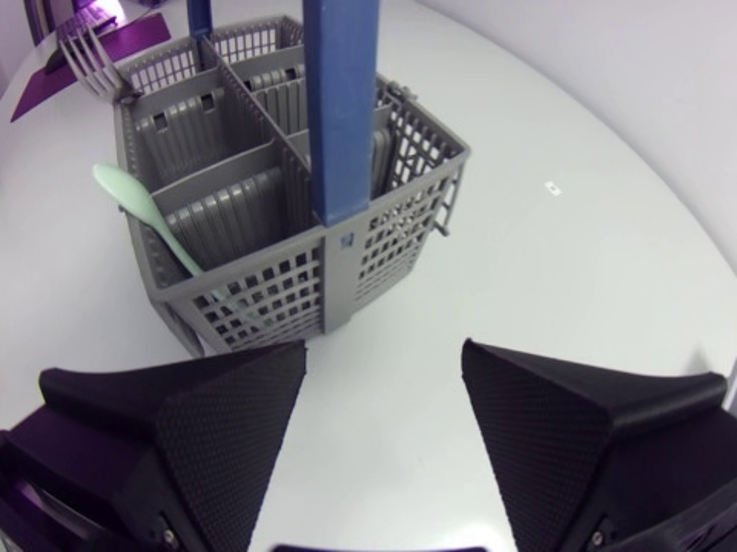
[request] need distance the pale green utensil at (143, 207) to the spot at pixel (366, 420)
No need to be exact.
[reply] 167 mm
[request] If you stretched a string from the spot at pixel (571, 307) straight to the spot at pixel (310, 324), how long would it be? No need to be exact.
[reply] 210 mm
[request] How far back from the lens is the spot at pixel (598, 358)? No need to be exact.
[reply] 234 mm
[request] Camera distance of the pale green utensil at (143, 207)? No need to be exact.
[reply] 120 mm
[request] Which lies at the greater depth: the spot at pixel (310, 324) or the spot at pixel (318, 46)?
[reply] the spot at pixel (310, 324)
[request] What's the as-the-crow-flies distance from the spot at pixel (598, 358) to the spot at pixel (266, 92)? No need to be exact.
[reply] 315 mm
